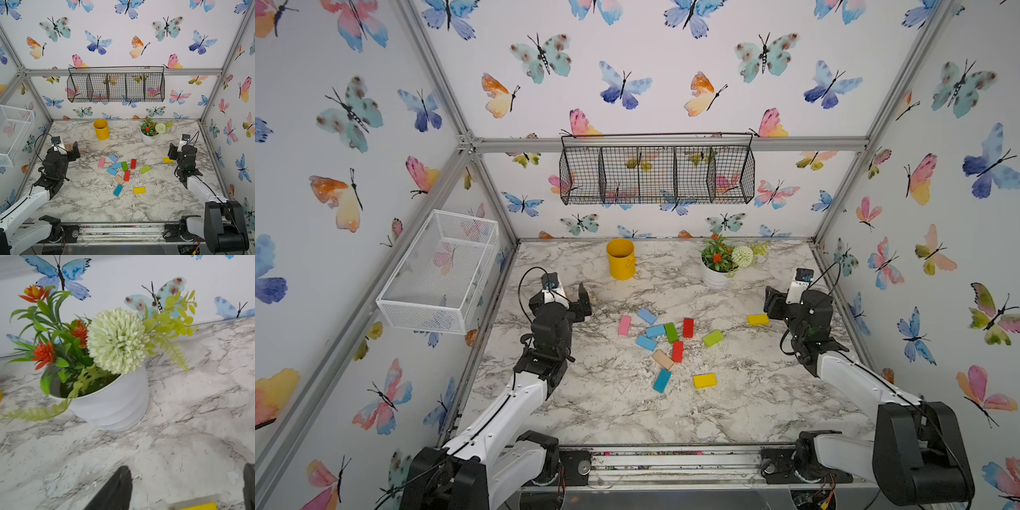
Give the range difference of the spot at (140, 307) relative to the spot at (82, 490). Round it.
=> ~6 inches
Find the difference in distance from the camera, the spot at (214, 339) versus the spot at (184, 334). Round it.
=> ~6 inches
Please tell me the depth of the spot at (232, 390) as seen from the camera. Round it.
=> ~11 inches
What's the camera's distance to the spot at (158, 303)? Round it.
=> ~17 inches
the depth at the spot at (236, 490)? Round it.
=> ~8 inches
